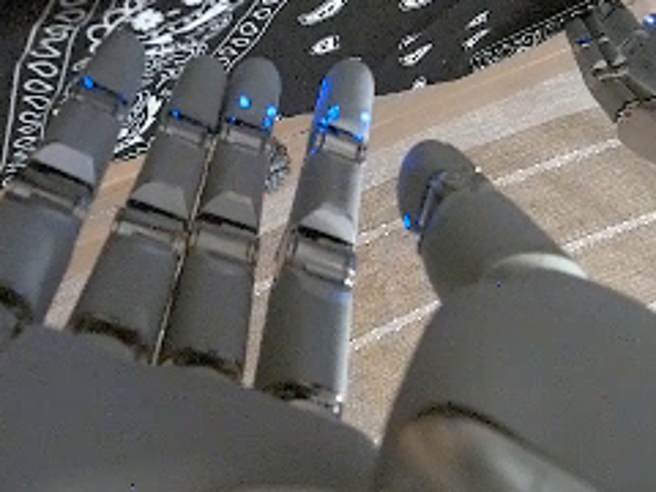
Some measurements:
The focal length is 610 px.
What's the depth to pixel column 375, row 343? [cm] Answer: 77.3 centimetres from the camera.
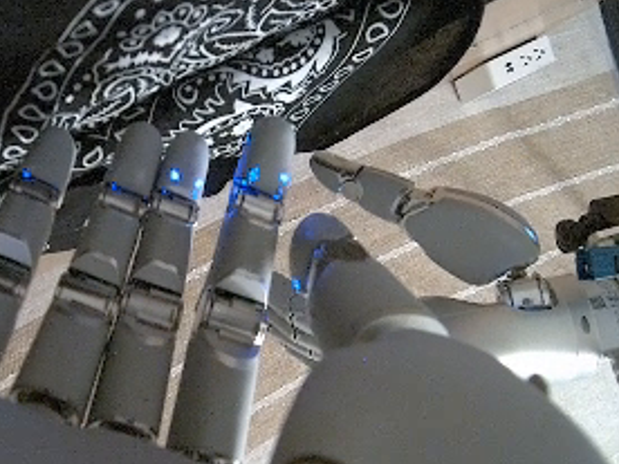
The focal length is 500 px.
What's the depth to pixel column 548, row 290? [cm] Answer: 29.0 centimetres from the camera.
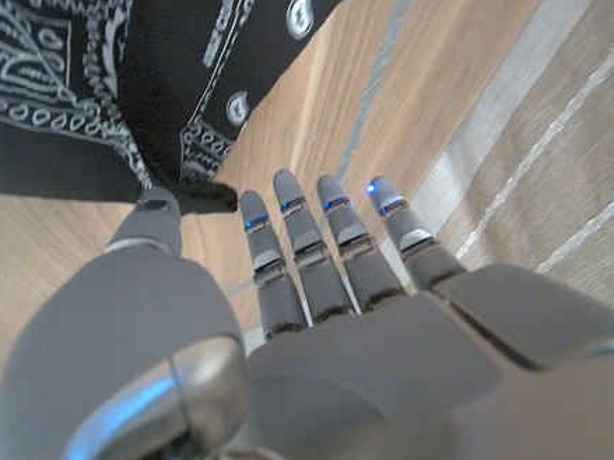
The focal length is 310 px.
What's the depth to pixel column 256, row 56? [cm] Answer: 20.6 centimetres from the camera.
